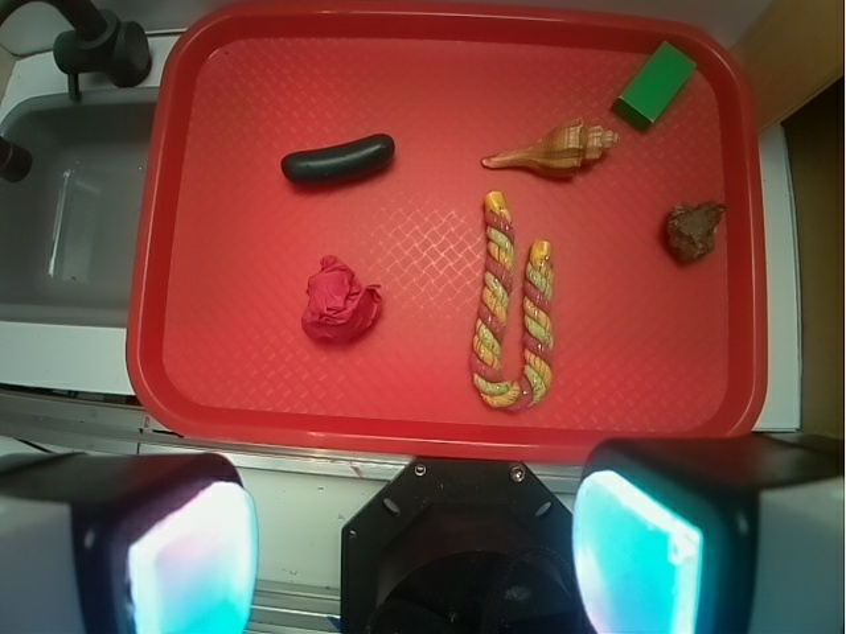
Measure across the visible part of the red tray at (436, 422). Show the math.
Real span ≈ 40.9 cm
Edge pixels: (143, 211), (763, 248)
Apparent span = √((763 - 143)² + (248 - 211)²) = 621 px
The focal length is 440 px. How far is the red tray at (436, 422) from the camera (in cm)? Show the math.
Distance = focal length × real span / apparent span = 440 × 40.9 / 621 = 29.0 cm
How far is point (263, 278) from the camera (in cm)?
28.8
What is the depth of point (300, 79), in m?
0.301
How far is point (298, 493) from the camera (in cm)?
27.8
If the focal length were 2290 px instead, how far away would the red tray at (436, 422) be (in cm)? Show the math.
Distance = focal length × real span / apparent span = 2290 × 40.9 / 621 = 150.8 cm
